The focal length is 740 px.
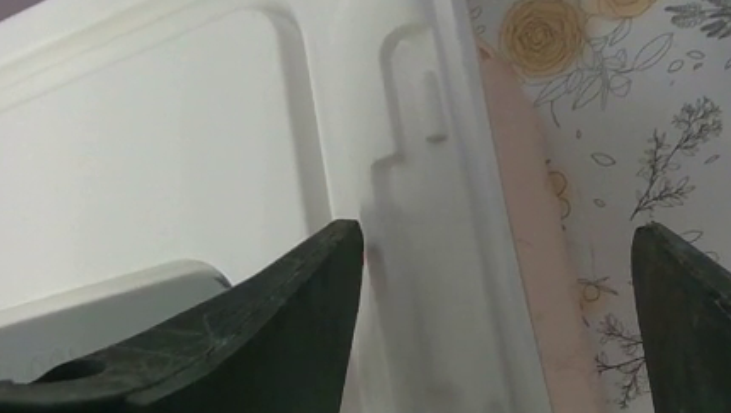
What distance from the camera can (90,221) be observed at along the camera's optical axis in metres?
0.203

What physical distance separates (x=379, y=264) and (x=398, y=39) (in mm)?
49

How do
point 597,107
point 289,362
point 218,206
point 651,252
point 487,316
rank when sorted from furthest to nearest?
point 597,107 > point 218,206 > point 487,316 > point 651,252 > point 289,362

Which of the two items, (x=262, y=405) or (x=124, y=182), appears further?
(x=124, y=182)

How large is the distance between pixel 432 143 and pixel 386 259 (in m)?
0.026

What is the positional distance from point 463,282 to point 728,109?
171 mm

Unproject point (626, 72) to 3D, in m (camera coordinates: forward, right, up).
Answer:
(0.284, 0.106, 0.054)

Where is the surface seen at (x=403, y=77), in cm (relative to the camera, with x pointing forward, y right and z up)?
(16.0, 0.9, 2.8)

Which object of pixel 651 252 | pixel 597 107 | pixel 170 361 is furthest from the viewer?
pixel 597 107

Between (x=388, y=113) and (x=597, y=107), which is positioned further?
(x=597, y=107)

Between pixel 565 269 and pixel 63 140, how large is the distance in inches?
7.20

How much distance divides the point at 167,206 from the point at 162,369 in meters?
0.114

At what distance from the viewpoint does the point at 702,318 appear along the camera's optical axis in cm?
9.1

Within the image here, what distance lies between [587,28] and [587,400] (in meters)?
0.151

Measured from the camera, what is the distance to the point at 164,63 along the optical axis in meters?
0.195

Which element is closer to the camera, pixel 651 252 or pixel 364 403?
pixel 651 252

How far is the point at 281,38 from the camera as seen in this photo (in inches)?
6.94

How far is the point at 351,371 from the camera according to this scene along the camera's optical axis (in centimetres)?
16.0

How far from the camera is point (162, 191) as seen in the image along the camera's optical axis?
0.628ft

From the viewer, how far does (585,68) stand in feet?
0.963

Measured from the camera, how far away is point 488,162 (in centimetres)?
15.6

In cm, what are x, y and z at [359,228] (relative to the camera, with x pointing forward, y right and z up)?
(14.8, -0.1, -0.4)

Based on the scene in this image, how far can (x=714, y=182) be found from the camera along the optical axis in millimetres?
262
